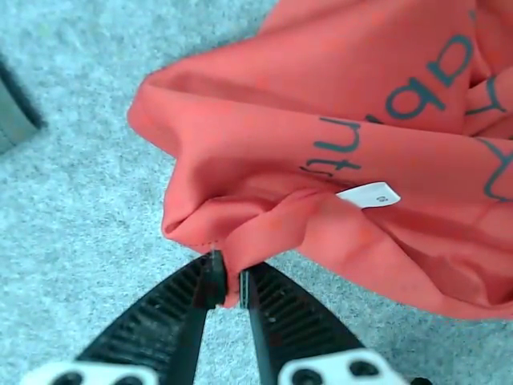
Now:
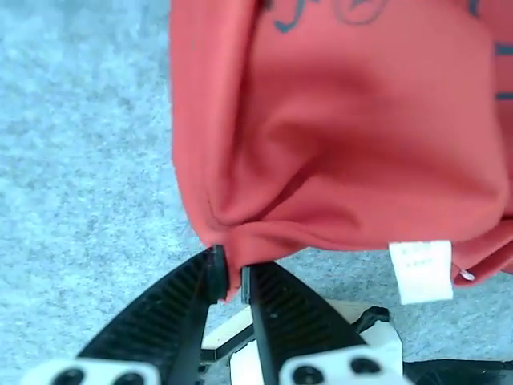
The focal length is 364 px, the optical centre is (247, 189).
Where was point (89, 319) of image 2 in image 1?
out of view
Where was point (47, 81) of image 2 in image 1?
[66, 219]
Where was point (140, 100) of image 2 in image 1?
[133, 219]
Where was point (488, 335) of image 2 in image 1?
out of view
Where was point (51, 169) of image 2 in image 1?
[80, 284]
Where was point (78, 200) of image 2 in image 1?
[104, 306]
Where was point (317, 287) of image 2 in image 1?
hidden
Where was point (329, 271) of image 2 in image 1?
hidden
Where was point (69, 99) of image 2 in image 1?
[83, 229]
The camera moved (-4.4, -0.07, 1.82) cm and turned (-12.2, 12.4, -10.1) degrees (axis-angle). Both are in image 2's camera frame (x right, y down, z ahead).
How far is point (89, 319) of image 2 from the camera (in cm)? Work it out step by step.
In image 1: out of view, so can't triangulate
Depth ≈ 18.5 cm
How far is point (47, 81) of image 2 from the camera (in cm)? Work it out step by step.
In image 1: (66, 219)
Lens distortion: small
Corrected for the turn = (66, 219) rotated by (12.2, -12.4, 10.1) degrees = (-46, 94)
Shift in x = -46 - 47 = -93 px
Pixels from centre = -46 - 247 = -293 px
Depth = (focal length * move right - pixels from centre * move ahead) / shift = (364 * (-4.4) - (-293) * 1.82) / (-93) = (-1601.6 - (-533.26)) / (-93) = -1068.34 / (-93) = 11.5 cm
